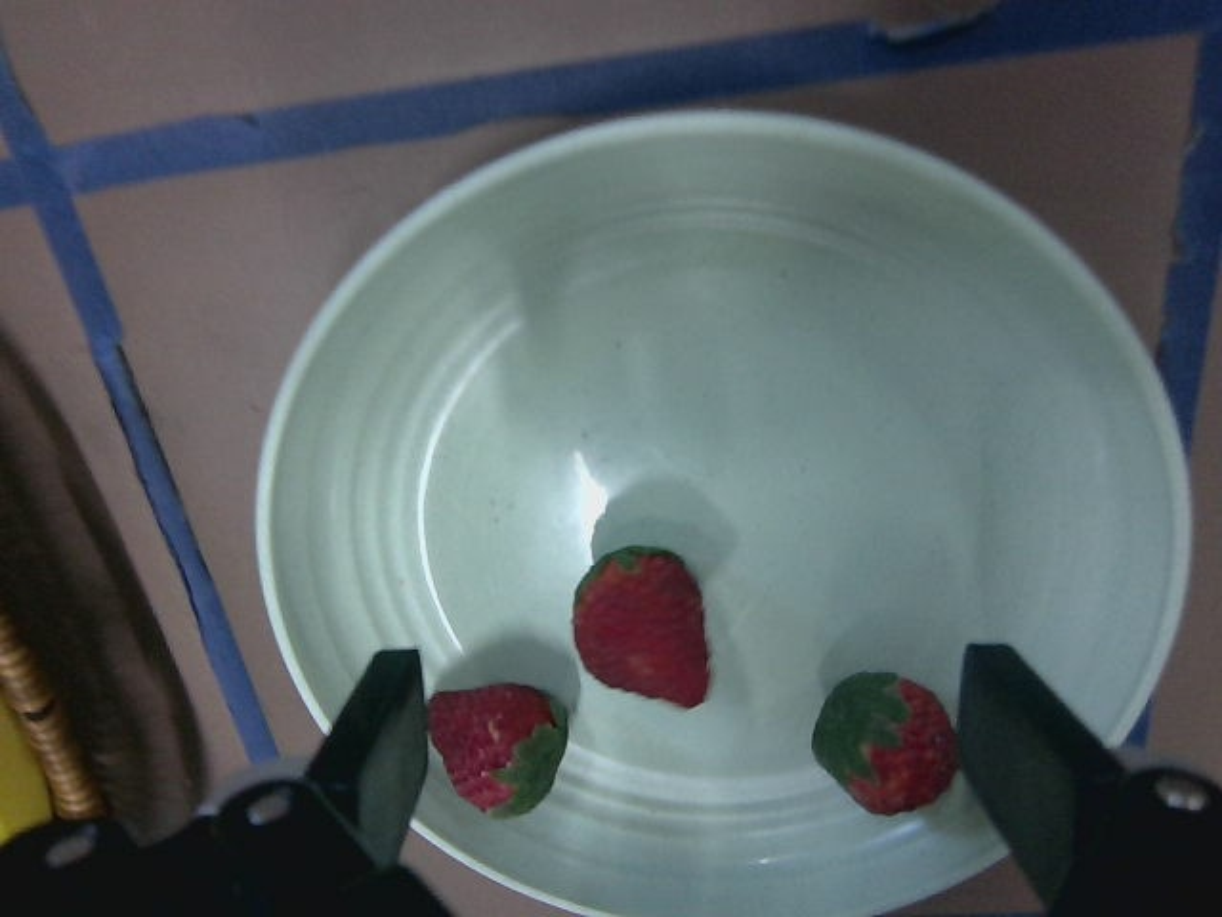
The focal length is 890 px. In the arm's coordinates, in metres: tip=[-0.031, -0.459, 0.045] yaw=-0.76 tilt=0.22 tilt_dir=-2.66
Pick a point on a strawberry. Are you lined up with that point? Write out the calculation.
Strawberry: pixel (638, 602)
Going straight down, the gripper lands at: (696, 533)
Error right in the image ~ -0.012 m
Error up in the image ~ -0.010 m
Image right, in the arm's axes = (cos(yaw), sin(yaw)) = (cos(-0.76), sin(-0.76)) = (0.725, -0.689)
Image up, in the arm's axes = (-sin(yaw), cos(yaw)) = (0.689, 0.725)
Move = error right * image right + error up * image up = -0.012 * (0.725, -0.689) + (-0.010) * (0.689, 0.725) = (-0.016, 0.001) m
Goal = tip + move = (-0.031, -0.459) + (-0.016, 0.001) = (-0.047, -0.458) m
Distance to move = sqrt((-0.016)**2 + 0.001**2) = 0.016 m
Lined up (within 0.02 m)? 0.016 < 0.02, so yes
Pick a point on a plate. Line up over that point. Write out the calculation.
Plate: pixel (760, 344)
Going straight down, the gripper lands at: (696, 533)
Error right in the image ~ 0.013 m
Error up in the image ~ 0.046 m
Image right, in the arm's axes = (cos(yaw), sin(yaw)) = (cos(-0.76), sin(-0.76)) = (0.725, -0.689)
Image up, in the arm's axes = (-sin(yaw), cos(yaw)) = (0.689, 0.725)
Move = error right * image right + error up * image up = 0.013 * (0.725, -0.689) + 0.046 * (0.689, 0.725) = (0.041, 0.024) m
Goal = tip + move = (-0.031, -0.459) + (0.041, 0.024) = (0.010, -0.435) m
Distance to move = sqrt(0.041**2 + 0.024**2) = 0.048 m
Lined up before moving (within 0.02 m)? 0.048 >= 0.02, so no
